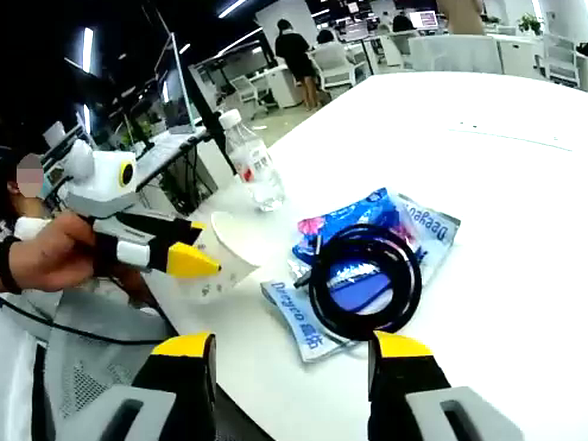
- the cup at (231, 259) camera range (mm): 221
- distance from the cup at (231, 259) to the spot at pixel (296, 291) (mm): 84
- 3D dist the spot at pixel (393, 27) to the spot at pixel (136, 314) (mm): 3108
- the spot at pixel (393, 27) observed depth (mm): 1980
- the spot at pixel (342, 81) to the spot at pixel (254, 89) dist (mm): 2174
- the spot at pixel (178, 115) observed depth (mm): 561
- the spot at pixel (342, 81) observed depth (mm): 2583
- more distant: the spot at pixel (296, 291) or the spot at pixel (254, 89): spot at pixel (254, 89)
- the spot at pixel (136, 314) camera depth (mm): 293
